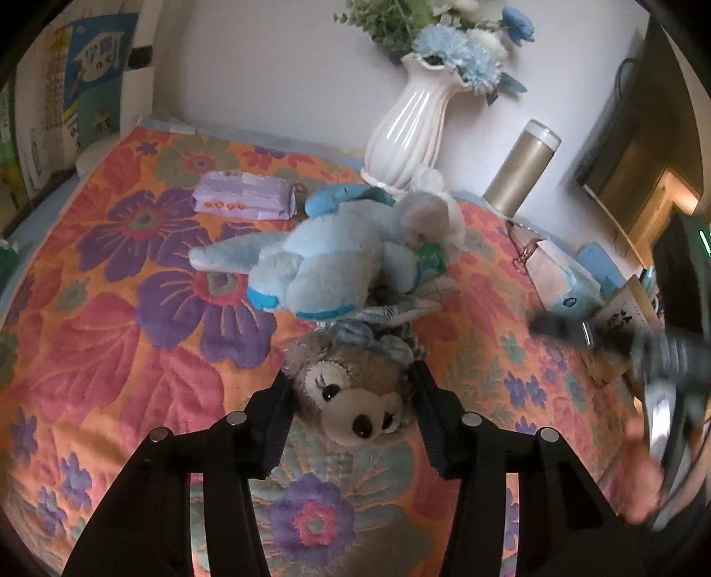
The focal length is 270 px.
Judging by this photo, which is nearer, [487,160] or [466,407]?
[466,407]

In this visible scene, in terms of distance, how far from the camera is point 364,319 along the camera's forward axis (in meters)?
0.110

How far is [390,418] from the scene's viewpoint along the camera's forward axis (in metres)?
0.090

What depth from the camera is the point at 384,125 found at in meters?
0.263

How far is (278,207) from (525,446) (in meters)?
0.213

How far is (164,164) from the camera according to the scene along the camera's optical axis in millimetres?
209

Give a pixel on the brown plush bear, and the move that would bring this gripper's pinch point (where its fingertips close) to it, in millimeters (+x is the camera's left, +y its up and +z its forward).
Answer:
(356, 395), offset (-1, 2, -45)

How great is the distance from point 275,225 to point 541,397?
273 mm

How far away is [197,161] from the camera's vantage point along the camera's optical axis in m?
0.232

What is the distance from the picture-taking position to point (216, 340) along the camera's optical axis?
0.442ft

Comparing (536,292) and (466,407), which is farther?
(536,292)

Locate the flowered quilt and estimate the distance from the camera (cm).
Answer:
[133,337], 11.4 cm

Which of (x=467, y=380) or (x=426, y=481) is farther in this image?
(x=467, y=380)

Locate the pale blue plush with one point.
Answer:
(320, 266)

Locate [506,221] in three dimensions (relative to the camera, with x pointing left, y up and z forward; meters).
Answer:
(-0.265, 0.130, 0.405)

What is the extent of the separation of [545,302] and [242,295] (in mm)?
333

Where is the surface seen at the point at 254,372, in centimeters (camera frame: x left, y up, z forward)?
(5.1, -3.9, 13.2)

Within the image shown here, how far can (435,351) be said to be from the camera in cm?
18.3

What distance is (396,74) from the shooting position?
0.952ft

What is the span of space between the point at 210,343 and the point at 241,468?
91mm
